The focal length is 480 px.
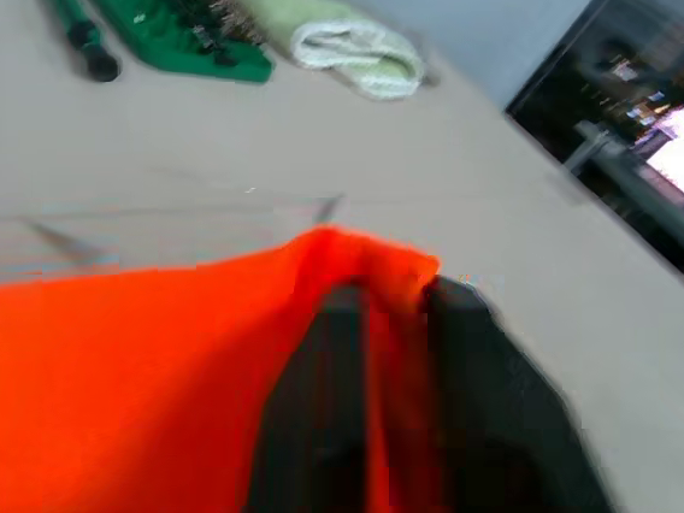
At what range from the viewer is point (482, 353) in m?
0.068

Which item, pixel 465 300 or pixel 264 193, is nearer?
pixel 465 300

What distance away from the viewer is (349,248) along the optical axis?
0.108 m

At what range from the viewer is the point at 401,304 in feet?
0.283

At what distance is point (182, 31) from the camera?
325mm

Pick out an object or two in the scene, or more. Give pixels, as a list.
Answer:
- orange pouch (146, 375)

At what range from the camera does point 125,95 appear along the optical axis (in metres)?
0.261

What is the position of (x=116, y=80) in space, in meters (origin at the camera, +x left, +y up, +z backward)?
(0.127, 0.100, -0.268)

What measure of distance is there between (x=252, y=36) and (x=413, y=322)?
345 millimetres

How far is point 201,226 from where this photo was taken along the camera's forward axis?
0.712 feet

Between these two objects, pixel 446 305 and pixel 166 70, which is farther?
pixel 166 70

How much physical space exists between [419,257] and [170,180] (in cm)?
17.3

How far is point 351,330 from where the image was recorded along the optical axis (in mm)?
73

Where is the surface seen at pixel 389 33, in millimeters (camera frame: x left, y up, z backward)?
(-50, 233, -492)

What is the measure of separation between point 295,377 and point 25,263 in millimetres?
137

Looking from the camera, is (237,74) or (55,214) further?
(237,74)

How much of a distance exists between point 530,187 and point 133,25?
0.412 metres

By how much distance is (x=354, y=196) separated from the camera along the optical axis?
307 mm
